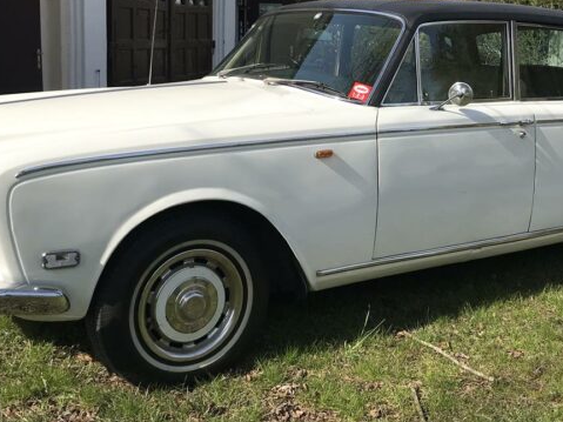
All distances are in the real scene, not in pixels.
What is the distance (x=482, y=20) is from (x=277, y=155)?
5.31 ft

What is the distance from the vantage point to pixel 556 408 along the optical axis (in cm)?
322

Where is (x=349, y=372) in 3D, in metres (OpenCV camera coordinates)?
(0.31, 0.73, 3.48)

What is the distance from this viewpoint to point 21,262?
9.43ft

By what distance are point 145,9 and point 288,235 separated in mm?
6949

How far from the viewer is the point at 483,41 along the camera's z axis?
410 centimetres

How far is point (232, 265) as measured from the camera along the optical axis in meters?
3.29

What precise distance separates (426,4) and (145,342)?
2306mm

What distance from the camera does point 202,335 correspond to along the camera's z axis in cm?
333

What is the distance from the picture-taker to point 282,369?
3443mm

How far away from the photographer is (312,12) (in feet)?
14.0

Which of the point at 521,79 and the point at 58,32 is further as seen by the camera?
the point at 58,32

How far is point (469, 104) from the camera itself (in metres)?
3.91

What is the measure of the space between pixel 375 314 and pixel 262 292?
0.95 meters

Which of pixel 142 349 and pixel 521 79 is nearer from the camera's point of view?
pixel 142 349

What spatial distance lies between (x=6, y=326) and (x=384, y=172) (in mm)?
1942

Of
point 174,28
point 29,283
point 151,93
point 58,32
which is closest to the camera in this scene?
point 29,283

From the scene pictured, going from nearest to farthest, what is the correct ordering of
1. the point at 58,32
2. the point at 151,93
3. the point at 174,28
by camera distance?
the point at 151,93 → the point at 58,32 → the point at 174,28

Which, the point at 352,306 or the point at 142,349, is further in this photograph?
the point at 352,306

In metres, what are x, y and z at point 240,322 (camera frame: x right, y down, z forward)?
(-0.18, 0.49, 3.38)

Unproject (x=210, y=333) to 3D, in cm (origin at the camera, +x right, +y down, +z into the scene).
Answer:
(-30, 53, 336)

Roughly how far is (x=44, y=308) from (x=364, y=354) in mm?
1510

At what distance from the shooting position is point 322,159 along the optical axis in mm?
3397
